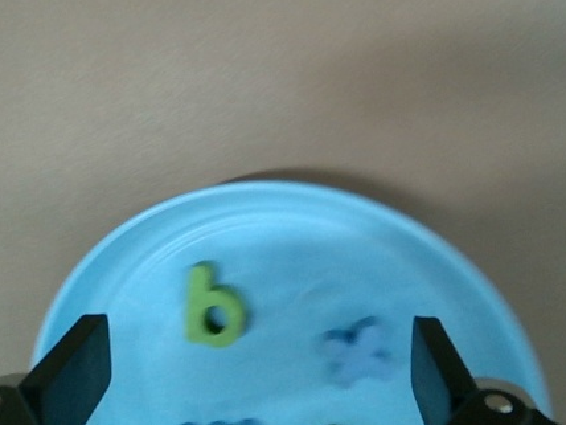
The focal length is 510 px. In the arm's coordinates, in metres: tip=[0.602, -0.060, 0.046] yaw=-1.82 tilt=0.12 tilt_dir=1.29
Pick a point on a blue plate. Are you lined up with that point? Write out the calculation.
Blue plate: pixel (288, 238)
Going straight down, the gripper lands at: (281, 294)
Gap right in the image ≈ 0.004 m
Gap up in the image ≈ 0.024 m
Image right, in the arm's axes = (cos(yaw), sin(yaw)) = (cos(-1.82), sin(-1.82)) = (-0.247, -0.969)
Image up, in the arm's axes = (-sin(yaw), cos(yaw)) = (0.969, -0.247)
Move = gap right × image right + gap up × image up = 0.004 × (-0.247, -0.969) + 0.024 × (0.969, -0.247) = (0.022, -0.010) m
Target = tip + move = (0.602, -0.060) + (0.022, -0.010) = (0.624, -0.070) m
Distance to move = √(0.022² + (-0.010)²) = 0.024 m
Lined up (within 0.02 m)? 0.024 ≥ 0.02, so no
